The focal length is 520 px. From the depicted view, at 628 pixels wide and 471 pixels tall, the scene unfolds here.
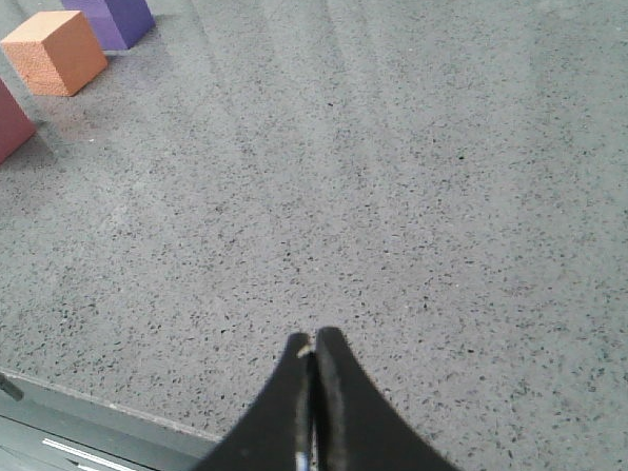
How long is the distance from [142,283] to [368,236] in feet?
0.472

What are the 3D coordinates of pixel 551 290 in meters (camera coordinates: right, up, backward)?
(0.121, -0.028, -0.266)

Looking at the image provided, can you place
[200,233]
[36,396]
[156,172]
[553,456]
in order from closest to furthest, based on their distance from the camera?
[553,456], [36,396], [200,233], [156,172]

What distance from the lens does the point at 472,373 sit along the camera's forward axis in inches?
9.62

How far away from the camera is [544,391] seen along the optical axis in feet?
0.763

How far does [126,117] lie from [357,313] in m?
0.313

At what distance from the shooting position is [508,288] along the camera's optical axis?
272 millimetres

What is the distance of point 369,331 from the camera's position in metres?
0.271

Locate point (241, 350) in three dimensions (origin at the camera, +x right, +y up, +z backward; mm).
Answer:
(-39, -61, -279)

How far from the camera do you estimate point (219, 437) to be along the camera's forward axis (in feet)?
0.814

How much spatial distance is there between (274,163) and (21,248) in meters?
0.191

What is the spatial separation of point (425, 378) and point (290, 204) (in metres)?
0.152

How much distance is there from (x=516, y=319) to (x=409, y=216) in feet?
0.300

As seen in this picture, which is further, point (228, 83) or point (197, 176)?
point (228, 83)

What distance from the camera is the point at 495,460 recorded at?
0.714 feet

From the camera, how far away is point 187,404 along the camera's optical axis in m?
0.264

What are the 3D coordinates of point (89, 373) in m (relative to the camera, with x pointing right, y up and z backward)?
(-0.124, -0.076, -0.289)

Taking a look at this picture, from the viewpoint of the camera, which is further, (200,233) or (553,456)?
(200,233)

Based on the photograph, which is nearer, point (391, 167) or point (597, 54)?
point (391, 167)

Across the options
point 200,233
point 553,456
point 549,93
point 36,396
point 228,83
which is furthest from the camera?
point 228,83

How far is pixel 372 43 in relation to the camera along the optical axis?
478 mm

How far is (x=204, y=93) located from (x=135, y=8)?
0.183 m

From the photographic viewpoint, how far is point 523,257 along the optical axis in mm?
283
